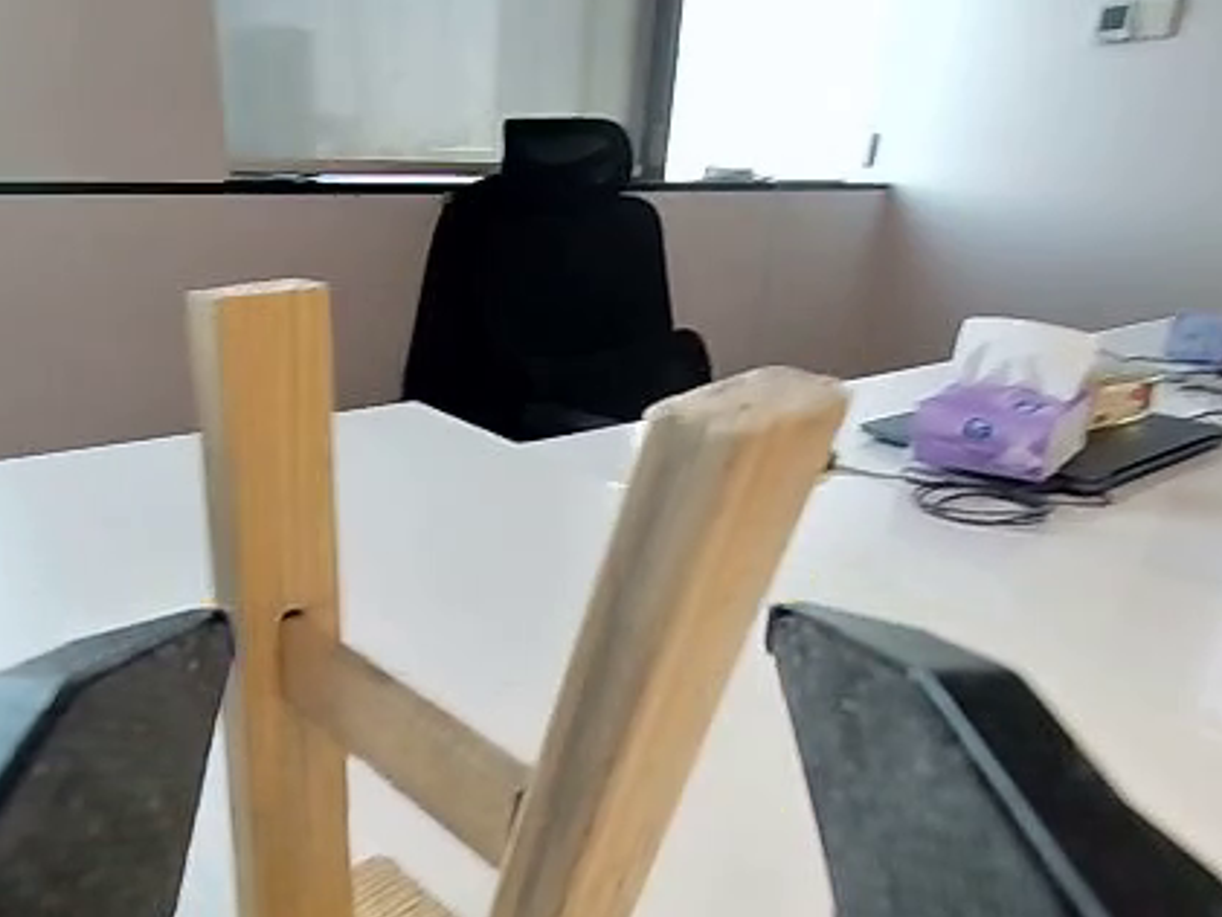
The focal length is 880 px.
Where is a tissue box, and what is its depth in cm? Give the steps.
Position in the image: (985, 428)
Opposite edges: (993, 473), (1005, 384)
Apparent size = √((1005 - 993)² + (473 - 384)²) = 90 px
Actual size ≈ 7.6 cm
Distance from the camera = focal length · actual size / apparent size = 880 · 7.6 / 90 = 74.3 cm
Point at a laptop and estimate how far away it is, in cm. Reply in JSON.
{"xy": [1118, 457], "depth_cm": 79.7}
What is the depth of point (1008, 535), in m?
0.683
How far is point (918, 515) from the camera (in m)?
0.719
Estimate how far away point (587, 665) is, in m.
0.128
